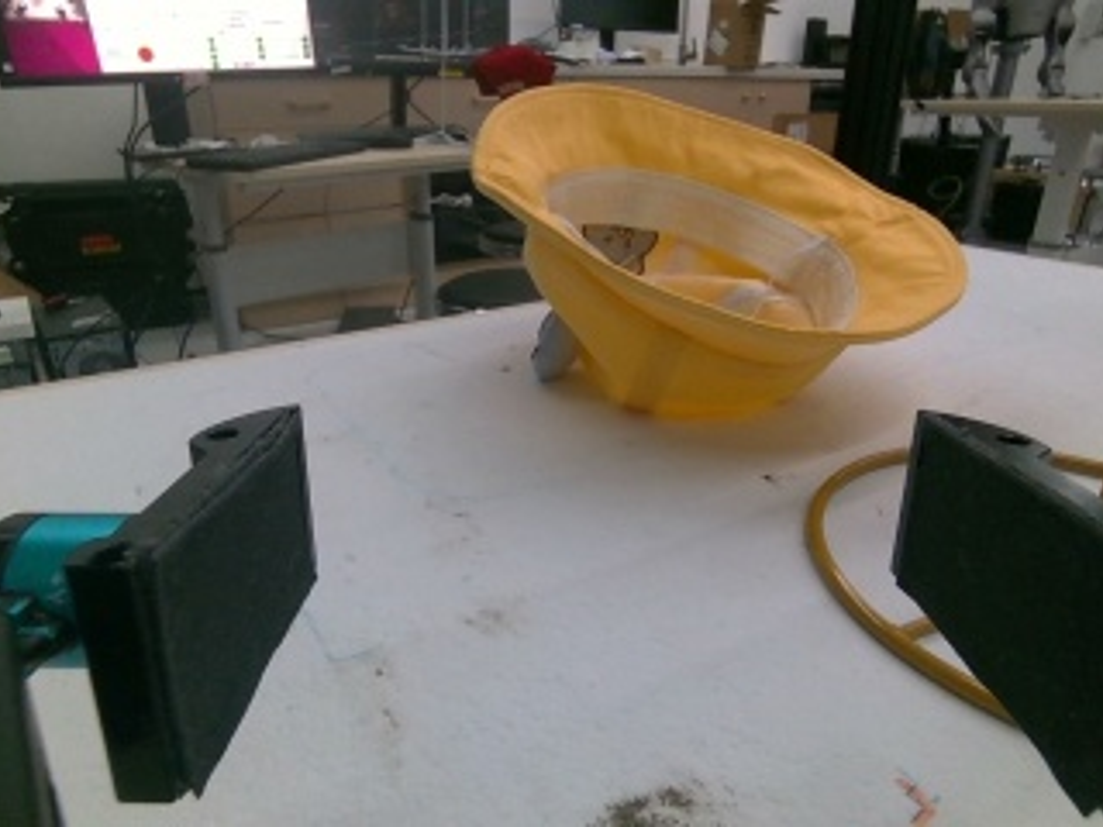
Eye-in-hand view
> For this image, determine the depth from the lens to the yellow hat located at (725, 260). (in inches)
About 16.1 in.
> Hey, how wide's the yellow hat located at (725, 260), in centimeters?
About 15.4 cm.
